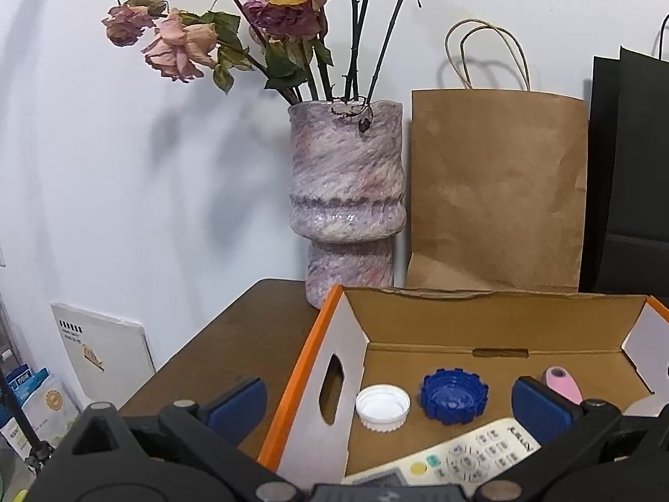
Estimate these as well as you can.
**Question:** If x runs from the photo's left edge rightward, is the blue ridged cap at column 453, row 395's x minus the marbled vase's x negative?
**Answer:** No.

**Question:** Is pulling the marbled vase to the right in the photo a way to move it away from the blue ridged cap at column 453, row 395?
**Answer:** No.

